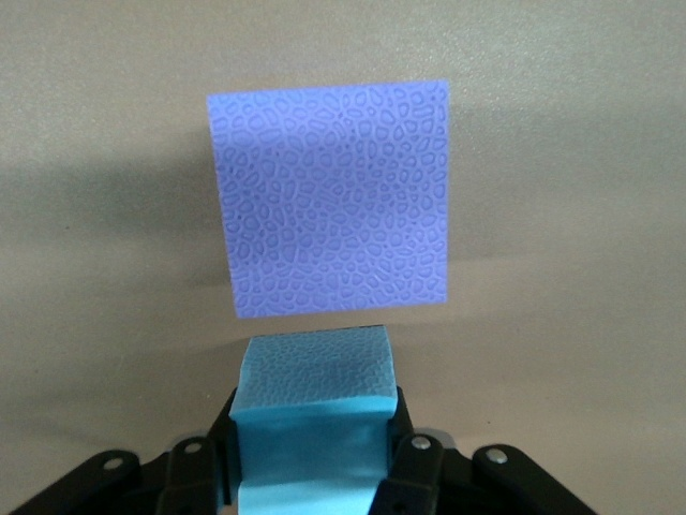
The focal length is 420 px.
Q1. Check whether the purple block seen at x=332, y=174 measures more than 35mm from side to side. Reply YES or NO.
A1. YES

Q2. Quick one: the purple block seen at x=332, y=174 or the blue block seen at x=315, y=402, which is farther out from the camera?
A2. blue block

